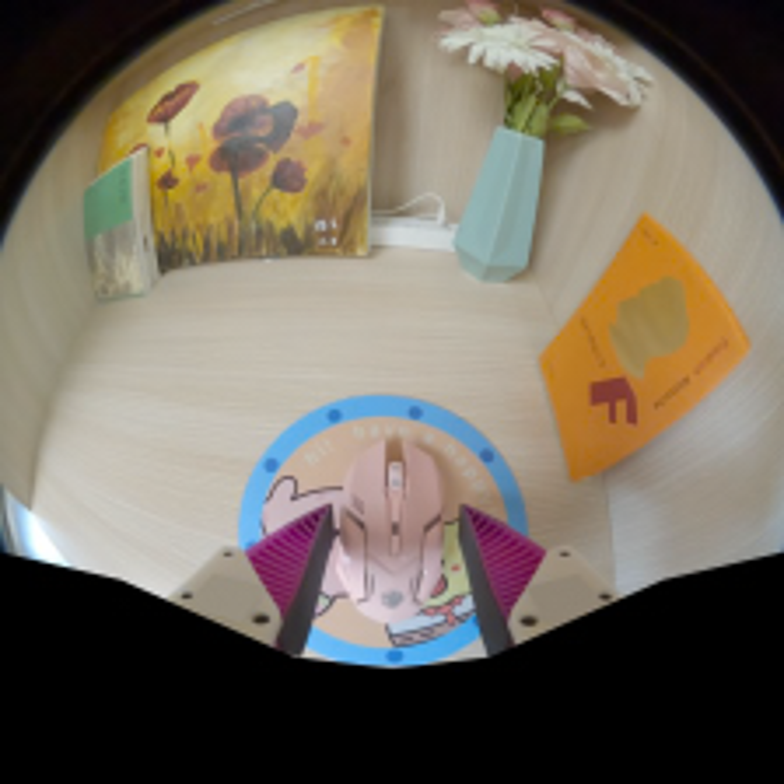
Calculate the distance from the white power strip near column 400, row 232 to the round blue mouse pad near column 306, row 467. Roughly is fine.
32 centimetres

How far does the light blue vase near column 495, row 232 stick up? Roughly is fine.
19 centimetres

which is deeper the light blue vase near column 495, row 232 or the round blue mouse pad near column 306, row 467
the light blue vase

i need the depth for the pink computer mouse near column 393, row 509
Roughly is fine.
18 centimetres

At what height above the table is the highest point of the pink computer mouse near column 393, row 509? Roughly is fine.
4 centimetres

